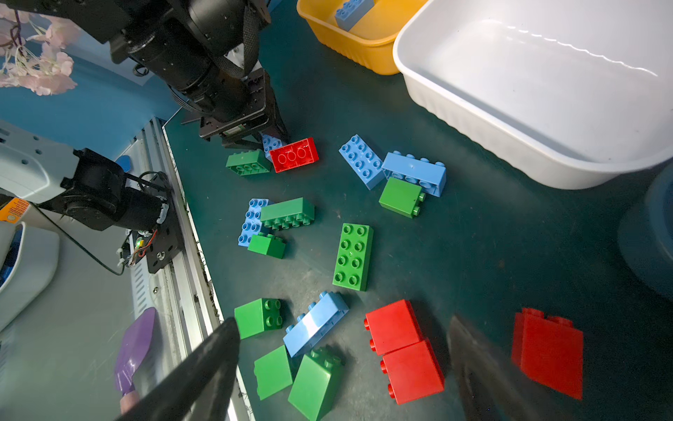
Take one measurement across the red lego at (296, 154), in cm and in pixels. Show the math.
True size ≈ 7.0 cm
Edges: (272, 162), (316, 148)
Apparent size = √((316 − 272)² + (162 − 148)²) = 46 px
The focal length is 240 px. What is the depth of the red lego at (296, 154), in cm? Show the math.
Distance = focal length × true size / apparent size = 240 × 7.0 / 46 = 36.5 cm
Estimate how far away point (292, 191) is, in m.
0.343
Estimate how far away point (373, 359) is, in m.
0.226
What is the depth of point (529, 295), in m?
0.198
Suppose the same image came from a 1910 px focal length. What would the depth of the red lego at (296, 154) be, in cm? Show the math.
Distance = focal length × true size / apparent size = 1910 × 7.0 / 46 = 290.7 cm
